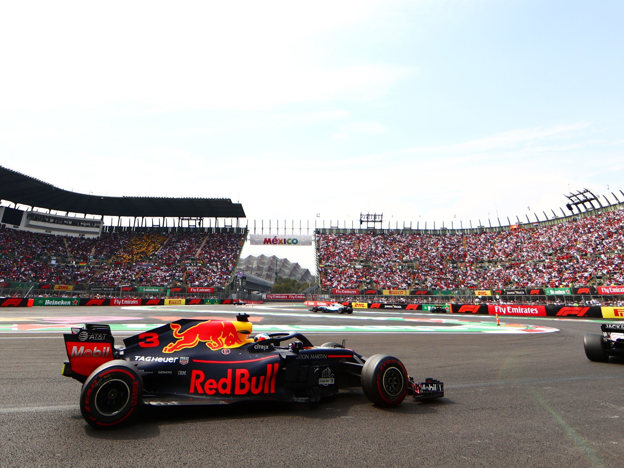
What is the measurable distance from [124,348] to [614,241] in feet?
176

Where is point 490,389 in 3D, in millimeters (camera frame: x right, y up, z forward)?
(3069, -2674, 6482)

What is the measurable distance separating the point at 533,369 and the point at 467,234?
58881 mm

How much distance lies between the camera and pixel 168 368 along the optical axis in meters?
4.96

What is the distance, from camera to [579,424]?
4799 mm

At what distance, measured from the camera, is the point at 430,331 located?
16383 mm

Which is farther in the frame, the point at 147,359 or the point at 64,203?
the point at 64,203

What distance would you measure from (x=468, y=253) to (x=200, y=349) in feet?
189

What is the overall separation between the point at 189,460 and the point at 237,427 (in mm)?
996

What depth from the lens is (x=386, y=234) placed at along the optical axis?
64.6 meters

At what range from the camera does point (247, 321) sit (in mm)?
5789

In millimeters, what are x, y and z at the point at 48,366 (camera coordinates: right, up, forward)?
(-5220, -2624, 7667)

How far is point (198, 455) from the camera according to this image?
372 centimetres

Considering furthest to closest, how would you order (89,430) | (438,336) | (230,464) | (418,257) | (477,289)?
(418,257) → (477,289) → (438,336) → (89,430) → (230,464)

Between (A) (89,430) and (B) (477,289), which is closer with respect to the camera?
(A) (89,430)

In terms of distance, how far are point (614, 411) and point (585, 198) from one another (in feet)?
201

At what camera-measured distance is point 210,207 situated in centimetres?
5643

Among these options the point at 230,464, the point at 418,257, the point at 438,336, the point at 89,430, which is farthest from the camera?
the point at 418,257

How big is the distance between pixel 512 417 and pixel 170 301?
40.0 meters

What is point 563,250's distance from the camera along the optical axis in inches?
1883

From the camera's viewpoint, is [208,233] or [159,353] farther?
[208,233]

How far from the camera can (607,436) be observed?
437cm

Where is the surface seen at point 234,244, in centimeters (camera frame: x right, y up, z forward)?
(-1211, -164, 5978)
